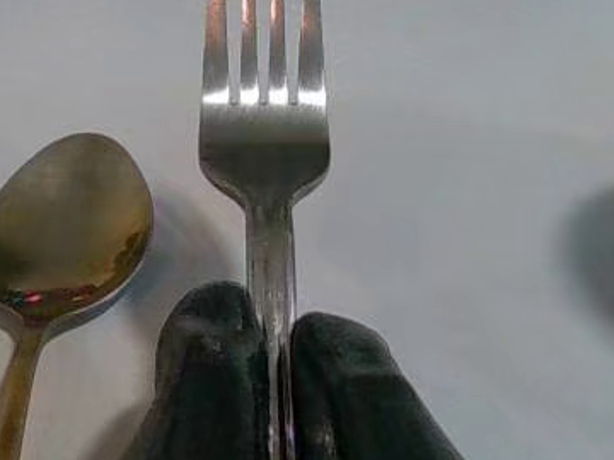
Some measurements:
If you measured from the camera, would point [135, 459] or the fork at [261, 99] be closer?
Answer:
point [135, 459]
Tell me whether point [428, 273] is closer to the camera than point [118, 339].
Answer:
no
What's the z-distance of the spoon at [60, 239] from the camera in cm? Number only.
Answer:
15.1
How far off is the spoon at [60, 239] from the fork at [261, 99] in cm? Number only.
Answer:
5.5
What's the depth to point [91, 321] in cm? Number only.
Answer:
14.3
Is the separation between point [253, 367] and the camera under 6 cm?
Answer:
no
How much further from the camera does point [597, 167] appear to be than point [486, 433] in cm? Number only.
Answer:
7.9
